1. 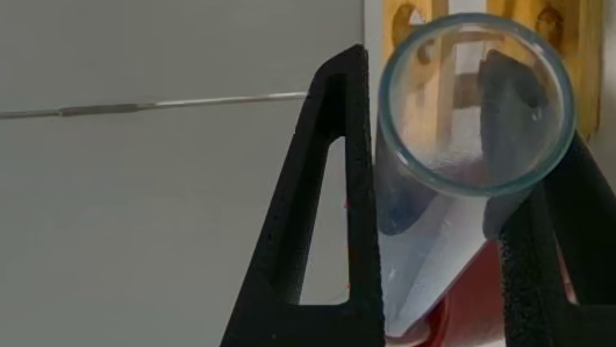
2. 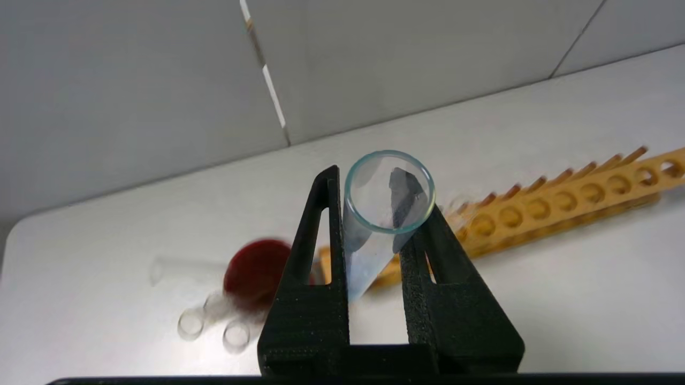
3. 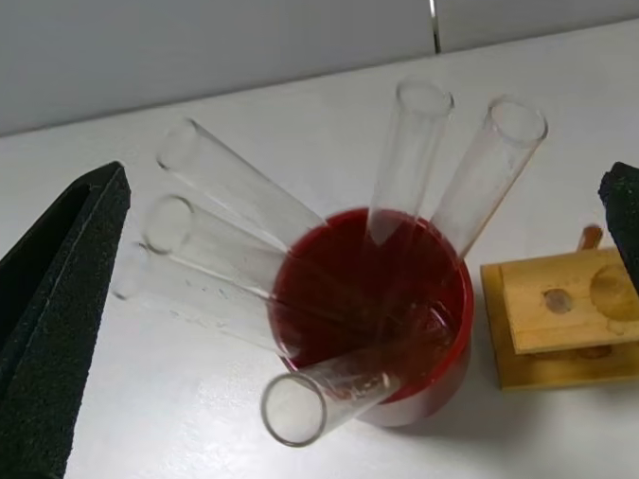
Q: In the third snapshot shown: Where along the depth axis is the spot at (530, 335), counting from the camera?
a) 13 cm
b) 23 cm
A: b)
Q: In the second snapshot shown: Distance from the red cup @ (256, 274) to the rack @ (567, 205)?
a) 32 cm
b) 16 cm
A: a)
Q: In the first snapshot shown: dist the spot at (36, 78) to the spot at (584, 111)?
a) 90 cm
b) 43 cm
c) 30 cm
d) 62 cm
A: c)
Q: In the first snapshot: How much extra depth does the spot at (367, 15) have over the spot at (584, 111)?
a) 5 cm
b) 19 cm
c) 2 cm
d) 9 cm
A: b)
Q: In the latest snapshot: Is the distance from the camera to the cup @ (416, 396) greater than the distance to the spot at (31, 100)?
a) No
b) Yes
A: a)
